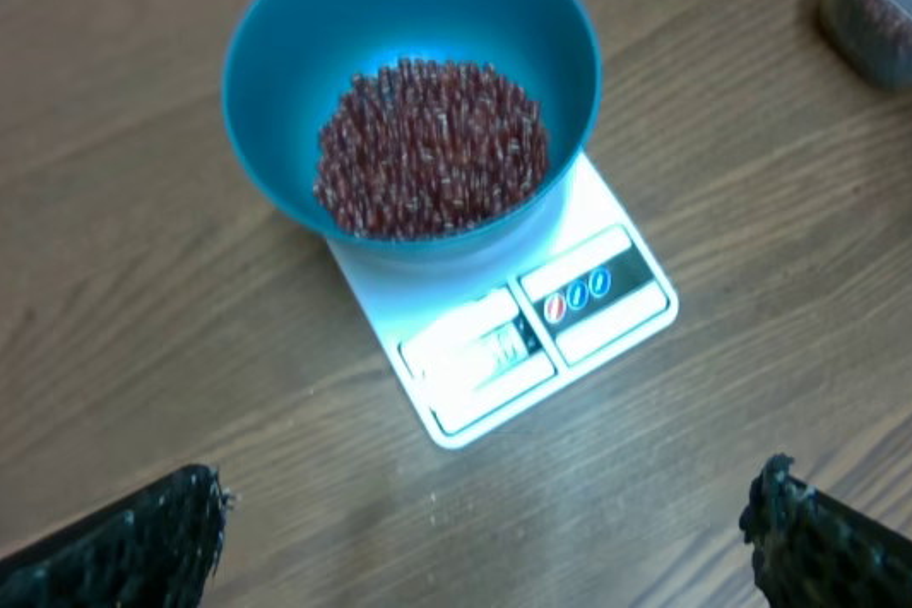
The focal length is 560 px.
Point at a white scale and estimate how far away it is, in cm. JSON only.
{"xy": [509, 317], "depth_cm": 29.8}
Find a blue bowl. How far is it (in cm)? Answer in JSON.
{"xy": [313, 36], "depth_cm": 28.5}
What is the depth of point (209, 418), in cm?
30.4
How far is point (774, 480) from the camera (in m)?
0.093
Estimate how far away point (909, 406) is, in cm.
30.1
